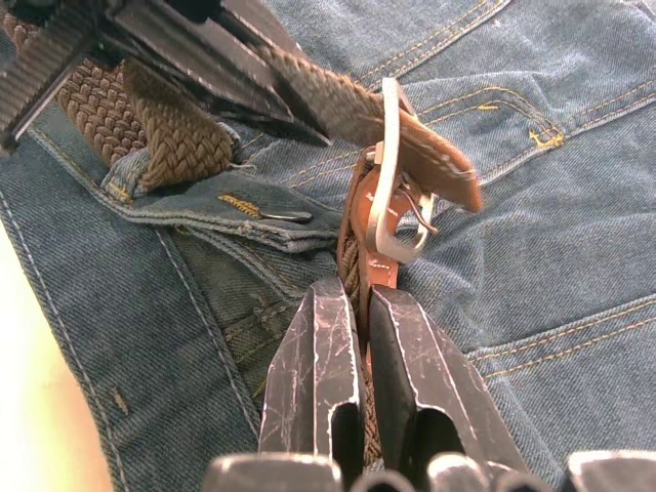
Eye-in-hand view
Relative to the camera, is the surface at (468, 281) nearer than the surface at (452, 360)?
=> No.
Relative to the camera, is the surface at (299, 114) nearer than the surface at (501, 185)?
=> Yes.
Relative to the camera, is the surface at (539, 52) nearer than the surface at (517, 363)?
=> No.
Does the surface at (263, 15) sit beyond the 8 cm mark from the camera?
=> Yes.
